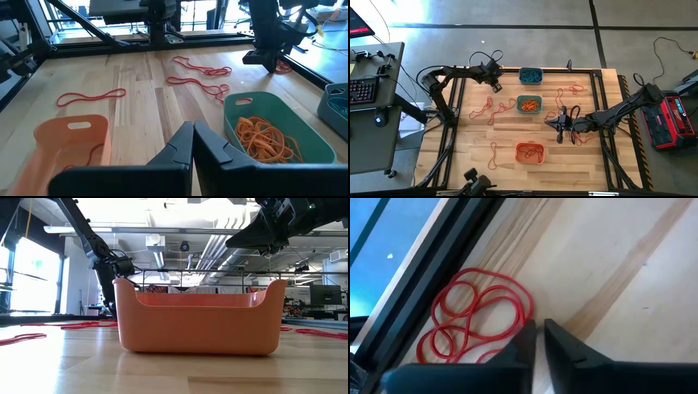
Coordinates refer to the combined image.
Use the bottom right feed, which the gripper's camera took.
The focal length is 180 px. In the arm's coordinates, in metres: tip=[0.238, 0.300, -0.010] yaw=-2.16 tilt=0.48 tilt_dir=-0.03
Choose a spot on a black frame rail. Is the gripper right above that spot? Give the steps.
Black frame rail: pixel (432, 279)
Going straight down, the gripper lands at: (541, 328)
Error right in the image ~ -0.065 m
Error up in the image ~ 0.030 m
Image right, in the arm's axes = (cos(yaw), sin(yaw)) = (cos(-2.16), sin(-2.16)) = (-0.556, -0.831)
Image up, in the arm's axes = (-sin(yaw), cos(yaw)) = (0.831, -0.556)
Move = error right * image right + error up * image up = -0.065 * (-0.556, -0.831) + 0.030 * (0.831, -0.556) = (0.061, 0.037) m
Target = tip + move = (0.238, 0.300) + (0.061, 0.037) = (0.299, 0.337) m
Length of the move = sqrt(0.061**2 + 0.037**2) = 0.071 m
Lined up (within 0.02 m)? 0.071 >= 0.02, so no
